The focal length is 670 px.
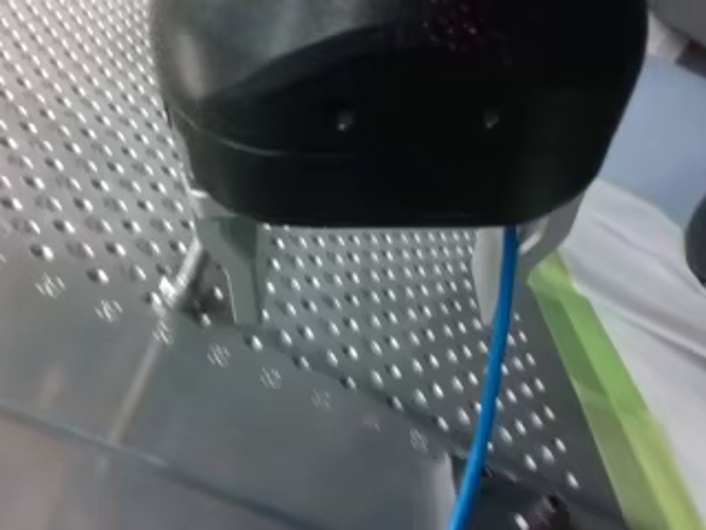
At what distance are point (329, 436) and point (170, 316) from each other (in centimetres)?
7.0

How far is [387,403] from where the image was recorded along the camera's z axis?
25.7 centimetres

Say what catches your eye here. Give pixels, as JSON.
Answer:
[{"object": "blue cable", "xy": [490, 374]}]

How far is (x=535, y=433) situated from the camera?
29.0cm

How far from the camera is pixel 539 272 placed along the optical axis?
0.454m

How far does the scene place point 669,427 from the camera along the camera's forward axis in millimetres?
358

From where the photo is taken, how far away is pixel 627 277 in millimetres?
570

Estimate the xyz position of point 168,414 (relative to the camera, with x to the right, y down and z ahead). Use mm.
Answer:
(-56, 45, 200)

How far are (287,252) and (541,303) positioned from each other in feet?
0.585

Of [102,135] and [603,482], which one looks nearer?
[603,482]

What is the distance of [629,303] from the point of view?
501mm

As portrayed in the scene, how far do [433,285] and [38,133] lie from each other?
0.205 m

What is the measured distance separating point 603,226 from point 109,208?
531 millimetres

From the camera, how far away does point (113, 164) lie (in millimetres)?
302

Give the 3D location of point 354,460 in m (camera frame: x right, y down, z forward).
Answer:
(0.000, 0.065, 0.222)

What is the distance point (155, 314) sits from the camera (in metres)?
0.233

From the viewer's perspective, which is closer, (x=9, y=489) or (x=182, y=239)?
(x=9, y=489)

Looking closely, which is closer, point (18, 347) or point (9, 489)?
point (9, 489)
